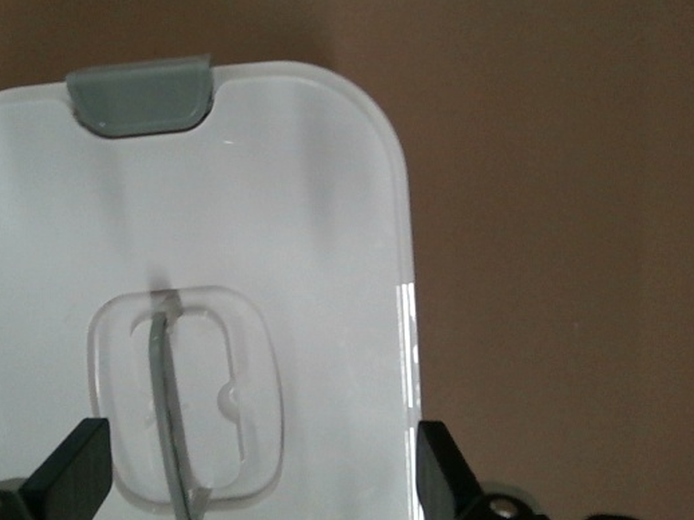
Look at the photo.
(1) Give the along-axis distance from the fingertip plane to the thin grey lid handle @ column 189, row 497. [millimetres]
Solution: Around 107 millimeters to go.
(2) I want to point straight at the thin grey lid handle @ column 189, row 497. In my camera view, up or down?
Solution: Shift down, then it points at the thin grey lid handle @ column 189, row 497.
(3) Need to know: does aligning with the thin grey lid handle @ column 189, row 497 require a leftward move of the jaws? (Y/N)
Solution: Y
